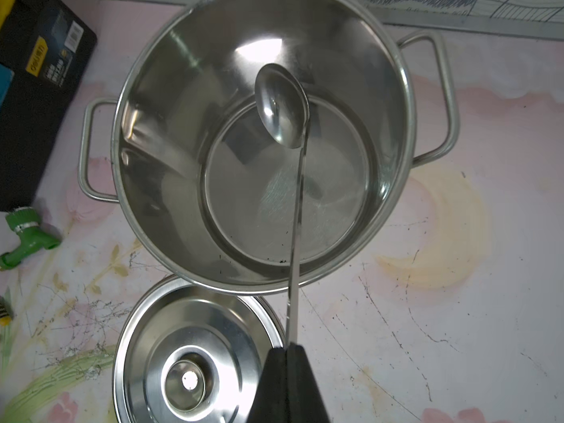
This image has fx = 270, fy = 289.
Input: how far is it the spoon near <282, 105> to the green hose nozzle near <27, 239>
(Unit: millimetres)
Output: 470 millimeters.
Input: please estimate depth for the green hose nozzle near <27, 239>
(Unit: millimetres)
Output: 432 millimeters.
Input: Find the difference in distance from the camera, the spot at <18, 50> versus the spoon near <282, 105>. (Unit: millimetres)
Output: 149 millimeters.
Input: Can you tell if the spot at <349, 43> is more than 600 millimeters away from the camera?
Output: Nope.
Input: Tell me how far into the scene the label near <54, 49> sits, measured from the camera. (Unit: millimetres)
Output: 430 millimeters.
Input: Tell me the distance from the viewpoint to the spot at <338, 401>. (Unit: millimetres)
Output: 340 millimeters.
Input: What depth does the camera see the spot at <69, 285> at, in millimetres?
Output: 435 millimeters.
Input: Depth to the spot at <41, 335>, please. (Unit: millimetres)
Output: 433 millimeters.
